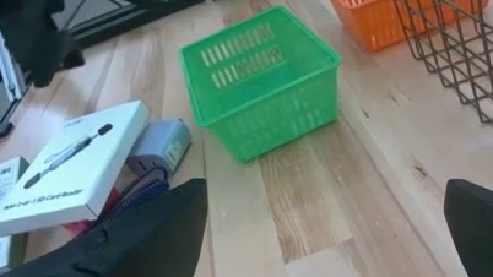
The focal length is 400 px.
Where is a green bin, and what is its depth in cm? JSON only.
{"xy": [258, 80], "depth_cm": 41.2}
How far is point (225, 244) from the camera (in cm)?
26.2
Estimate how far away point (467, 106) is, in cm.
29.3
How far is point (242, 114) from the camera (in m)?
0.28
